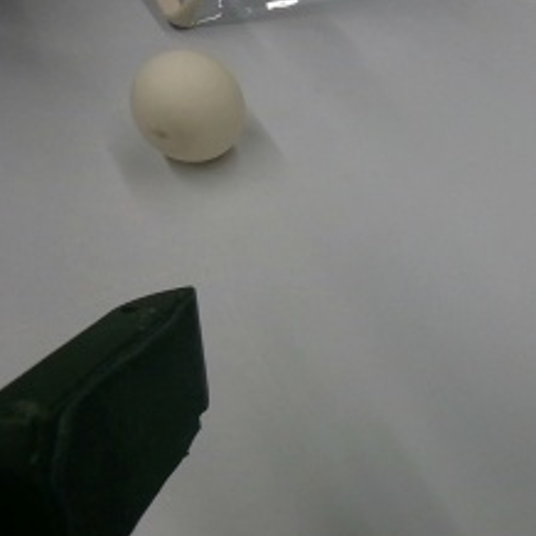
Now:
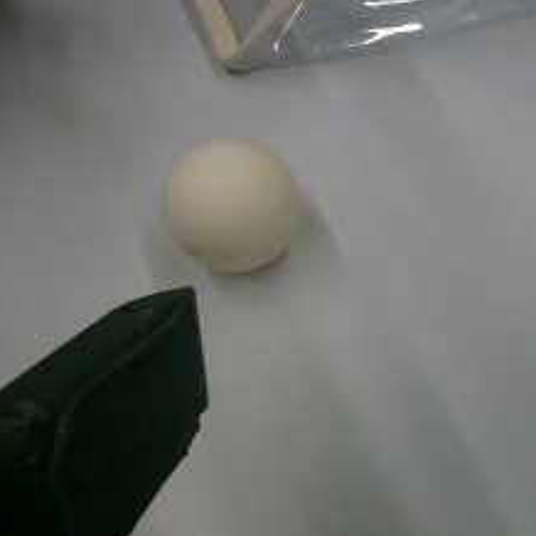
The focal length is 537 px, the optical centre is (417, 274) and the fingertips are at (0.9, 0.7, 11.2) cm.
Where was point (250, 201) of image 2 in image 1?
[205, 91]
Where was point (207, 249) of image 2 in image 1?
[171, 130]
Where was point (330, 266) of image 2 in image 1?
[274, 164]
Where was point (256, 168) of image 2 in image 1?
[211, 71]
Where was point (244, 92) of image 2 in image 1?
[189, 43]
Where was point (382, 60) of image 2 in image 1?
[307, 20]
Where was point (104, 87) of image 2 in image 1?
[63, 39]
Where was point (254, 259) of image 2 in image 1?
[210, 143]
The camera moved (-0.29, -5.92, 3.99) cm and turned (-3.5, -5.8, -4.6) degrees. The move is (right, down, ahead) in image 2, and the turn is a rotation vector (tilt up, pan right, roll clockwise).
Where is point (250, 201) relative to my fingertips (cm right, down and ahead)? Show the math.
Match in image 1: (205, 91)
Lens distortion: small
Without the rotation = (205, 91) rotated by (3.5, 5.8, 4.6) degrees = (278, 46)
Disparity in y = 46 − 201 = -155 px
Pixels from centre = 46 − 274 = -228 px
Depth = (focal length × move down − pixels from centre × move ahead) ÷ disparity = (537 × (-5.92) − (-228) × 3.99) ÷ (-155) = (-3179.04 − (-909.72)) ÷ (-155) = -2269.32 ÷ (-155) = 14.6 cm
Right of the camera = (x − centre x) × depth ÷ focal length = (250 − 417) × 14.6 ÷ 537 = -4.5 cm
Down from the camera = (y − centre y) × depth ÷ focal length = (201 − 274) × 14.6 ÷ 537 = -2.0 cm
Offset = (right, down, depth) − fingertips = (-4.5, -2.0, 14.6) − (0.9, 0.7, 11.2) = (-5.4, -2.7, 3.4) cm
Between the fingers? no
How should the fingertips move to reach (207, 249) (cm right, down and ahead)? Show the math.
Match in image 1: (171, 130)
Lens distortion: small
Without the rotation = (171, 130) rotated by (3.5, 5.8, 4.6) degrees = (243, 84)
Disparity in y = 84 − 249 = -165 px
Pixels from centre = 84 − 274 = -190 px
Depth = (focal length × move down − pixels from centre × move ahead) ÷ disparity = (537 × (-5.92) − (-190) × 3.99) ÷ (-165) = (-3179.04 − (-758.1)) ÷ (-165) = -2420.94 ÷ (-165) = 14.7 cm
Right of the camera = (x − centre x) × depth ÷ focal length = (207 − 417) × 14.7 ÷ 537 = -5.7 cm
Down from the camera = (y − centre y) × depth ÷ focal length = (249 − 274) × 14.7 ÷ 537 = -0.7 cm
Offset = (right, down, depth) − fingertips = (-5.7, -0.7, 14.7) − (0.9, 0.7, 11.2) = (-6.6, -1.4, 3.5) cm
Between the fingers? no
